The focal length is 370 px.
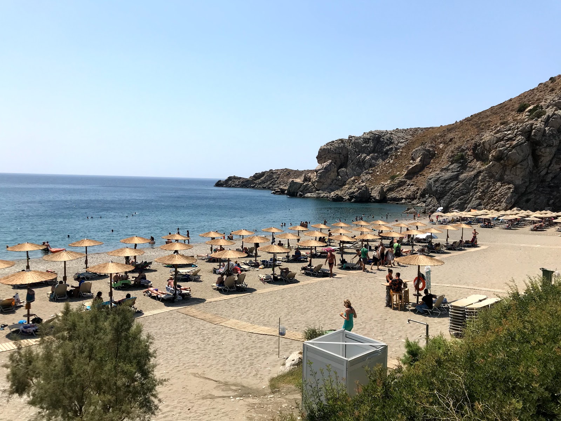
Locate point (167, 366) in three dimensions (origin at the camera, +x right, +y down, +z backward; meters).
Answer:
(-2.82, 3.90, -9.35)

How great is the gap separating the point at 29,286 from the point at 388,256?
17827mm

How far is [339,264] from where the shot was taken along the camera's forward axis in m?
23.1

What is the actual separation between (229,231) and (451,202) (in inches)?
1458

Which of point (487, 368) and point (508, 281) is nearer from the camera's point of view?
point (487, 368)

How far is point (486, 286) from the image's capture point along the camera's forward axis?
16.0 metres

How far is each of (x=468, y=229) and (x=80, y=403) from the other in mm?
42821

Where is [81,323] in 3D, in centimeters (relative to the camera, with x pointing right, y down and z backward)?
(-314, 178, -591)

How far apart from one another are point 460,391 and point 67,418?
497 cm

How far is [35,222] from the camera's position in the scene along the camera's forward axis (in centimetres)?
5128

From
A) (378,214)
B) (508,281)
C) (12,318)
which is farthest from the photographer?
(378,214)

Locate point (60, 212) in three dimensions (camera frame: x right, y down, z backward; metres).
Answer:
(-38.56, 0.34, -65.56)

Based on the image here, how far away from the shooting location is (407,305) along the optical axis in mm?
14000

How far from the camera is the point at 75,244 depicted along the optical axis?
19.8 metres

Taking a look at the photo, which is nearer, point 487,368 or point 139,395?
point 487,368

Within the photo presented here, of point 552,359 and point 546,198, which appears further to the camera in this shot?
point 546,198

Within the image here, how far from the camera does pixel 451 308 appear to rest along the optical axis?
1041 cm

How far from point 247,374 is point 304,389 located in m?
3.63

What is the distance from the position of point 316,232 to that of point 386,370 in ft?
70.6

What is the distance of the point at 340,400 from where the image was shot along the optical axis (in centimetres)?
457

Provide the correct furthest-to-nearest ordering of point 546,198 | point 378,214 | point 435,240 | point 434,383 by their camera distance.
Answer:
point 378,214
point 546,198
point 435,240
point 434,383

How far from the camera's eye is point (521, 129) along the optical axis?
180ft

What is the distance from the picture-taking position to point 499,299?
10.9m
